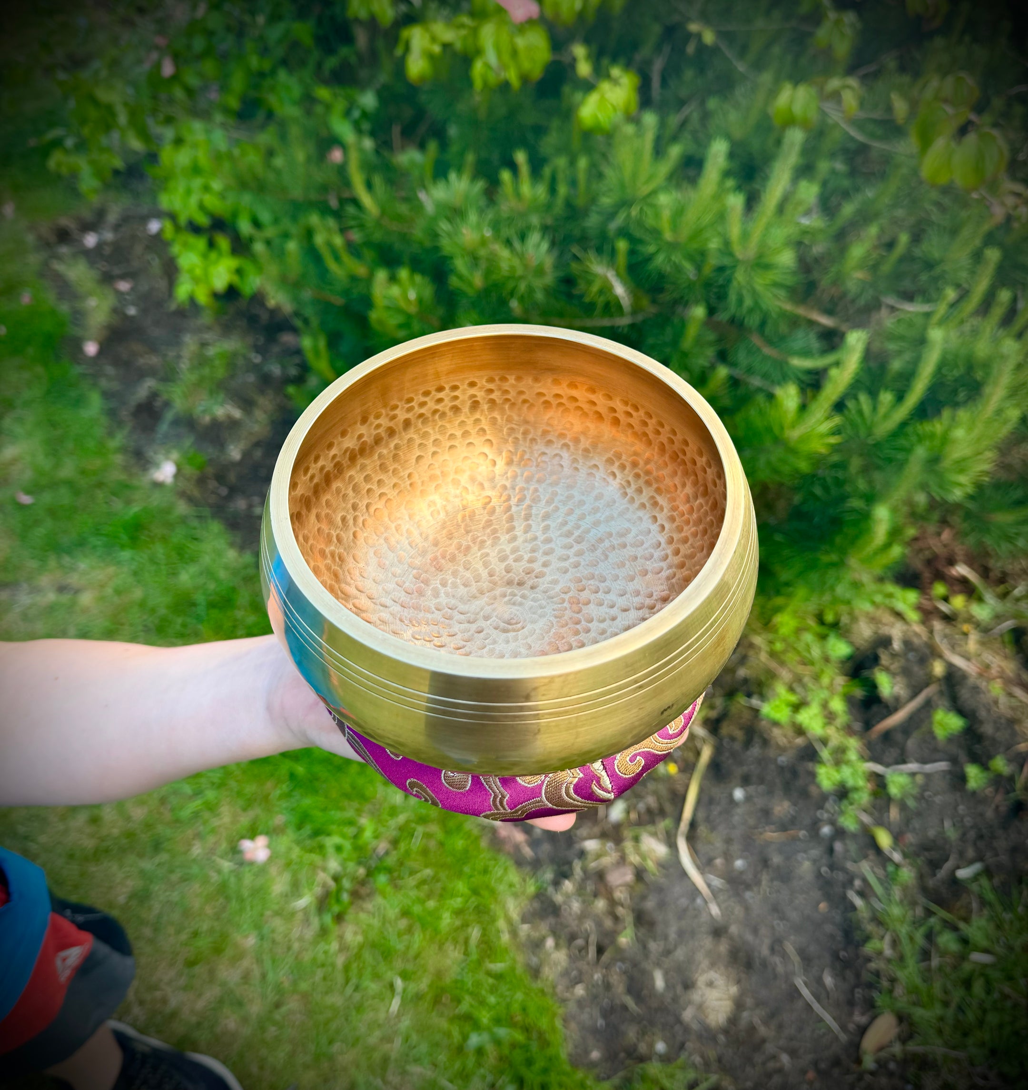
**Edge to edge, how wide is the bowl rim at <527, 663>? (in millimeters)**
157 millimeters.

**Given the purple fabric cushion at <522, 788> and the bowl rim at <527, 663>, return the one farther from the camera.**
The purple fabric cushion.

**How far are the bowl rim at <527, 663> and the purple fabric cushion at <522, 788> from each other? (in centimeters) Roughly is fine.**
9 centimeters.

